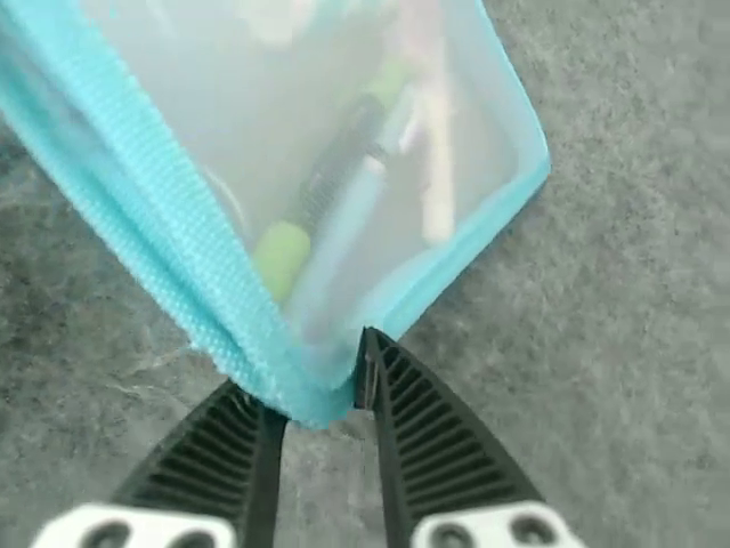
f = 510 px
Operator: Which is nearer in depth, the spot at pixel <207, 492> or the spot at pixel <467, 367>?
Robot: It's the spot at pixel <207, 492>.
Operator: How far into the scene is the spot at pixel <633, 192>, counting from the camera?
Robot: That's 24.9 centimeters.
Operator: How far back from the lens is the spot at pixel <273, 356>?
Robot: The depth is 10.9 centimeters.
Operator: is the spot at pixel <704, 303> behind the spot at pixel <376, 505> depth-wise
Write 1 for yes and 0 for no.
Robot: 1
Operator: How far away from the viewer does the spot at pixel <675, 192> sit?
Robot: Roughly 25.4 centimeters.
